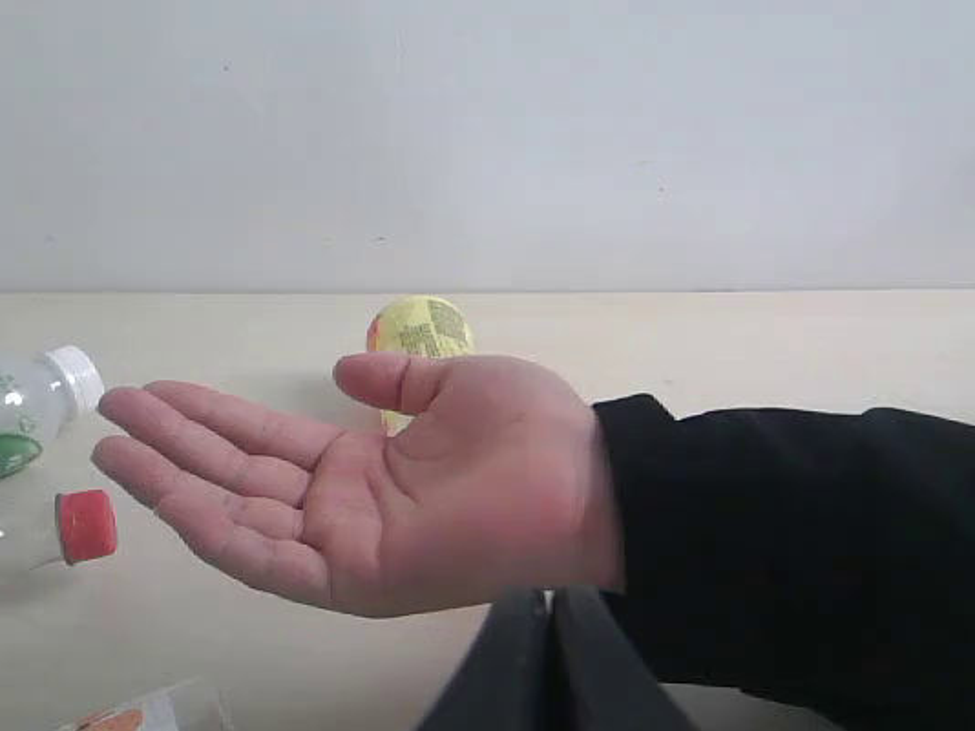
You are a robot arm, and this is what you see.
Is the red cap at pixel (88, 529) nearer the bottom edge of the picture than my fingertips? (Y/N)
N

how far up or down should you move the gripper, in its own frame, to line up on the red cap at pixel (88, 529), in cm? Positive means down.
10.9

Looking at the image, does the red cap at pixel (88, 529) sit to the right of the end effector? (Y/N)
N

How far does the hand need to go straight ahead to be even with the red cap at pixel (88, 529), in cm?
24.1

